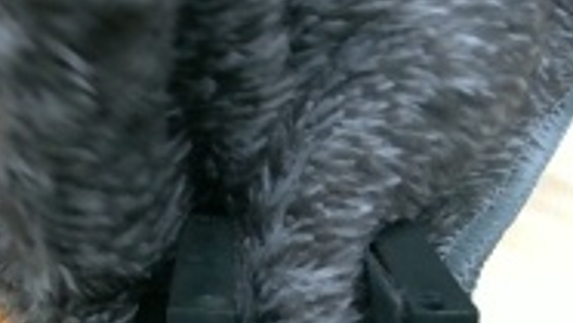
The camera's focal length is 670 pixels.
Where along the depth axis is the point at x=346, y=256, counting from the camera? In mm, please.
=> 89 mm
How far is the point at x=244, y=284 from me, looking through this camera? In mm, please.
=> 87 mm
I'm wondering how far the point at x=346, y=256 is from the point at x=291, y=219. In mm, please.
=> 9 mm
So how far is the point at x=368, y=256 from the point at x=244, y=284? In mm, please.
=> 17 mm
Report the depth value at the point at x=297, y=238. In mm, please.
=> 90 mm
